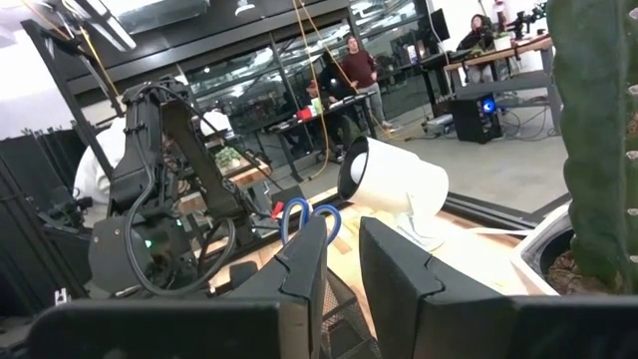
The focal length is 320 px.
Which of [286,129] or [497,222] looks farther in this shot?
[286,129]

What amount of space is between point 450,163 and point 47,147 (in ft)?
13.09

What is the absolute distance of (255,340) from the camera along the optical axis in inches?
1.36

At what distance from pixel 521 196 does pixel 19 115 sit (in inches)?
182.21

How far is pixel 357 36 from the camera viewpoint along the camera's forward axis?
4631 millimetres

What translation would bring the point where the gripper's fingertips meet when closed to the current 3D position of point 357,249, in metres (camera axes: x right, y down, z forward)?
(0.064, 0.116, 0.494)

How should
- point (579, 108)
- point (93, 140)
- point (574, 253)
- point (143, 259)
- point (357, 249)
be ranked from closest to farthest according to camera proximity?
point (579, 108)
point (574, 253)
point (143, 259)
point (357, 249)
point (93, 140)

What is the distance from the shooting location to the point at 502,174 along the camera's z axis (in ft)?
8.44

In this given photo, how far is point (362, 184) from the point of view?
0.47 meters

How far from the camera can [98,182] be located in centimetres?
176.1

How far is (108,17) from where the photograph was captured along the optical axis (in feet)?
10.49

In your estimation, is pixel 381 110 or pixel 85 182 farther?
pixel 381 110

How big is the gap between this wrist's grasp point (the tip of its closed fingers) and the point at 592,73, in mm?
166

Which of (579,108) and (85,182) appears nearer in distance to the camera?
(579,108)

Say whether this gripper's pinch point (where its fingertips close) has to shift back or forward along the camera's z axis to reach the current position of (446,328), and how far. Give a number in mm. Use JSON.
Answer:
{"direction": "back", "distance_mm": 55}

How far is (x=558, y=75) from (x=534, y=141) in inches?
130.72

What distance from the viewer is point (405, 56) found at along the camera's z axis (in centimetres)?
468.5

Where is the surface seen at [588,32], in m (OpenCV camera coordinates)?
(0.140, -0.075, 0.166)

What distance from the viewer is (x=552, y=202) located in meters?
1.96

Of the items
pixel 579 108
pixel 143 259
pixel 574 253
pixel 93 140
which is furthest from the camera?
pixel 93 140

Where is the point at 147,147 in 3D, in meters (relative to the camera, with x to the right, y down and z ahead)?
(-0.243, -0.043, 0.462)

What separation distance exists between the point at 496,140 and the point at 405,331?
3745 millimetres

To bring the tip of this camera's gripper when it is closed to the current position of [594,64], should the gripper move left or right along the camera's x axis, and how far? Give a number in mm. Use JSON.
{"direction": "right", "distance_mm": 135}

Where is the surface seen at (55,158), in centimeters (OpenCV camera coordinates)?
(-260.1, -19.2, 318.8)

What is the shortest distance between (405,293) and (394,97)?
5069mm

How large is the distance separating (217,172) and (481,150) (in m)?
3.12

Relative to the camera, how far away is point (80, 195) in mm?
1796
